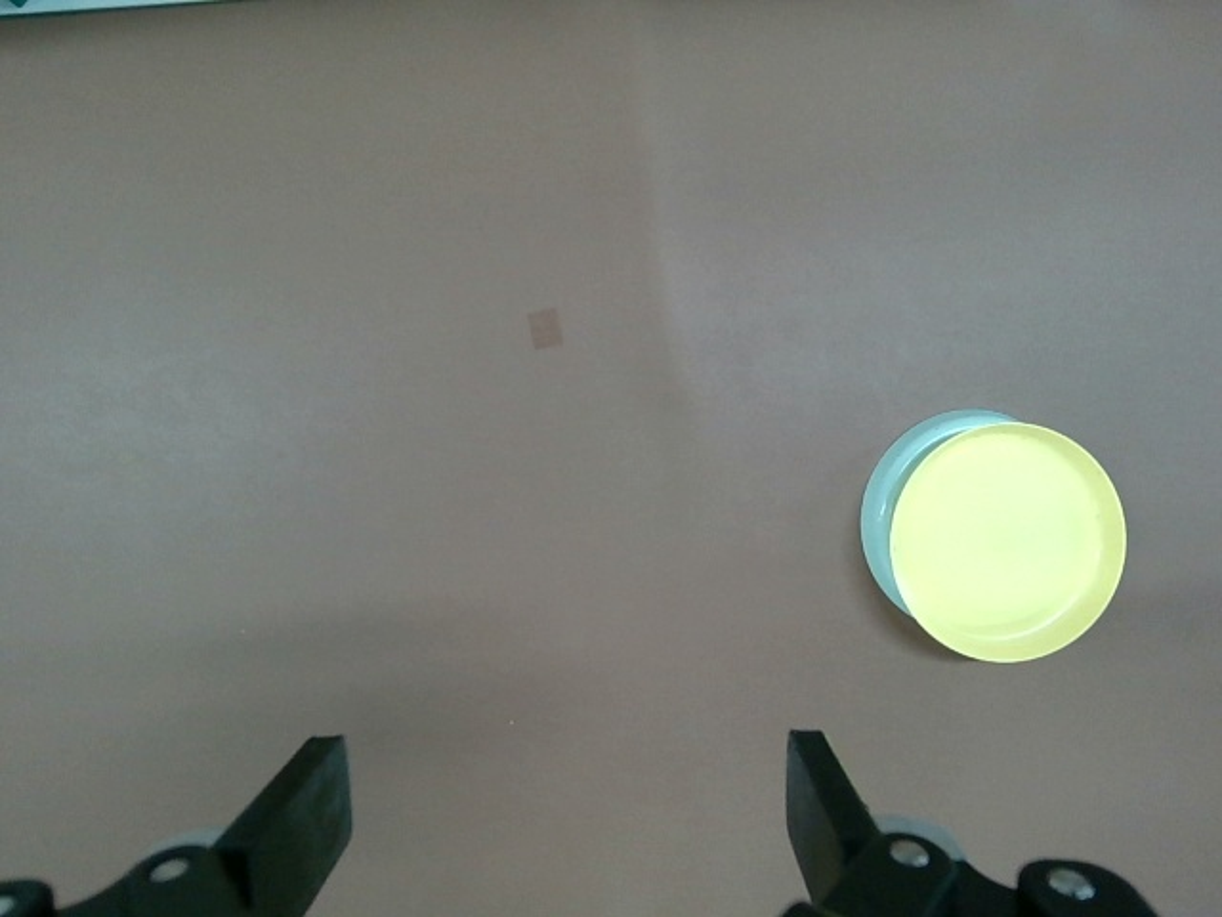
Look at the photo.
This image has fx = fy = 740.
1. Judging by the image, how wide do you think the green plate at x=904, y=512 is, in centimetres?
17.4 centimetres or so.
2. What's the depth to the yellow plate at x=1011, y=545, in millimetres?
The camera is 565 millimetres from the yellow plate at x=1011, y=545.
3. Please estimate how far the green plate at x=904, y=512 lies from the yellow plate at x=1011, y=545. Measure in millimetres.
It comes to 91 millimetres.
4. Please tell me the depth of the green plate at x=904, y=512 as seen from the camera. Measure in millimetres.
554 millimetres or so.
